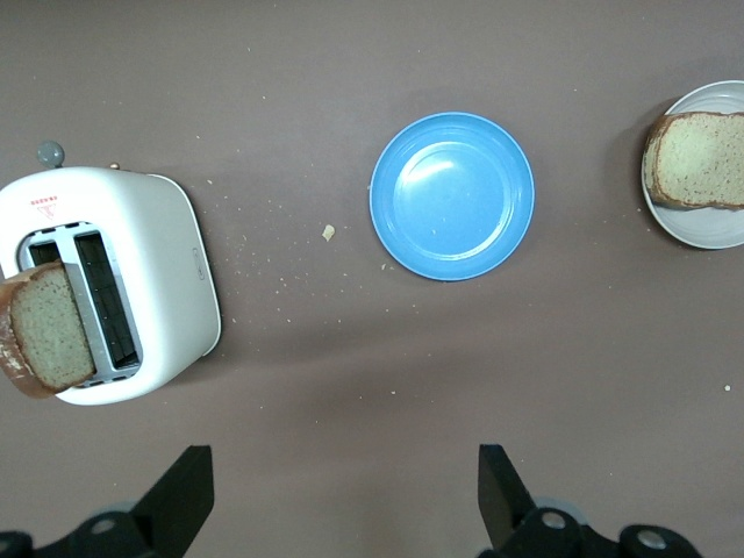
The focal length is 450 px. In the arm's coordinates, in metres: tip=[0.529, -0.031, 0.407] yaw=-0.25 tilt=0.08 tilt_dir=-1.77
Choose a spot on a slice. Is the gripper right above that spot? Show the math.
Slice: pixel (44, 351)
Going straight down, the gripper lands at: (366, 276)
Error right in the image ≈ -0.261 m
Error up in the image ≈ -0.022 m
Image right, in the arm's axes = (cos(yaw), sin(yaw)) = (cos(-0.25), sin(-0.25)) = (0.969, -0.247)
Image up, in the arm's axes = (-sin(yaw), cos(yaw)) = (0.247, 0.969)
Move = error right × image right + error up × image up = -0.261 × (0.969, -0.247) + (-0.022) × (0.247, 0.969) = (-0.258, 0.043) m
Goal = tip + move = (0.529, -0.031) + (-0.258, 0.043) = (0.271, 0.012) m
Distance to move = √((-0.258)² + 0.043²) = 0.262 m
Lined up (within 0.02 m)? 0.262 ≥ 0.02, so no
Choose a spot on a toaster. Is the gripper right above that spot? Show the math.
Toaster: pixel (120, 227)
Going straight down, the gripper lands at: (366, 276)
Error right in the image ≈ -0.216 m
Error up in the image ≈ 0.076 m
Image right, in the arm's axes = (cos(yaw), sin(yaw)) = (cos(-0.25), sin(-0.25)) = (0.969, -0.247)
Image up, in the arm's axes = (-sin(yaw), cos(yaw)) = (0.247, 0.969)
Move = error right × image right + error up × image up = -0.216 × (0.969, -0.247) + 0.076 × (0.247, 0.969) = (-0.191, 0.127) m
Goal = tip + move = (0.529, -0.031) + (-0.191, 0.127) = (0.338, 0.096) m
Distance to move = √((-0.191)² + 0.127²) = 0.229 m
Lined up (within 0.02 m)? 0.229 ≥ 0.02, so no
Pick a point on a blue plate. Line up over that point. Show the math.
Blue plate: pixel (453, 186)
Going straight down, the gripper lands at: (366, 276)
Error right in the image ≈ 0.111 m
Error up in the image ≈ 0.111 m
Image right, in the arm's axes = (cos(yaw), sin(yaw)) = (cos(-0.25), sin(-0.25)) = (0.969, -0.247)
Image up, in the arm's axes = (-sin(yaw), cos(yaw)) = (0.247, 0.969)
Move = error right × image right + error up × image up = 0.111 × (0.969, -0.247) + 0.111 × (0.247, 0.969) = (0.135, 0.080) m
Goal = tip + move = (0.529, -0.031) + (0.135, 0.080) = (0.664, 0.049) m
Distance to move = √(0.135² + 0.080²) = 0.157 m
Lined up before the move (within 0.02 m)? 0.157 ≥ 0.02, so no
